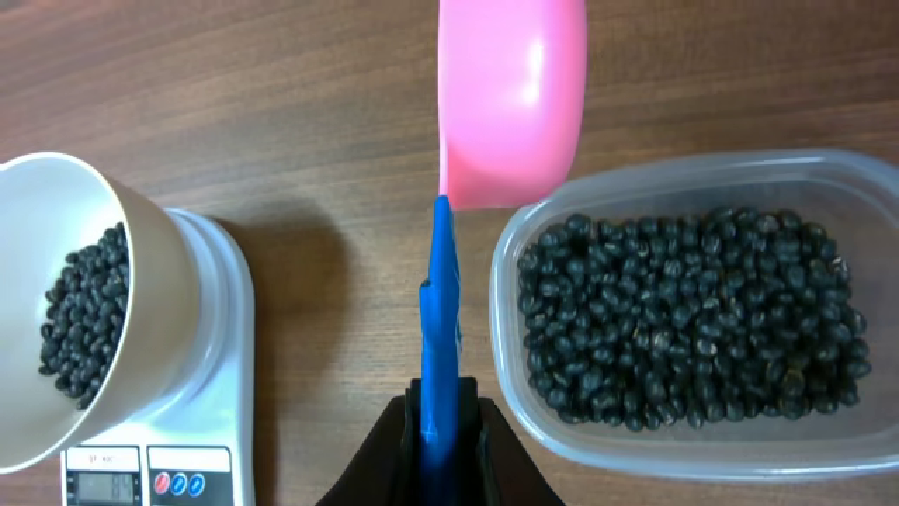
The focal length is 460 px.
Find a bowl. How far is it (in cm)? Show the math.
Pixel: (829, 183)
Endpoints: (694, 158), (694, 478)
Size in pixels = 478 − 158 = 320 px
Actual size ≈ 12.2 cm
Depth = focal length × actual size ÷ size in pixels = 460 × 12.2 ÷ 320 = 17.5 cm
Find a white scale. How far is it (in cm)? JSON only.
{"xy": [170, 458], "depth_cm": 28.9}
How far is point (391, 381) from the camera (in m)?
0.277
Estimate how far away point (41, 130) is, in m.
0.412
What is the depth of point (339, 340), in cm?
29.1
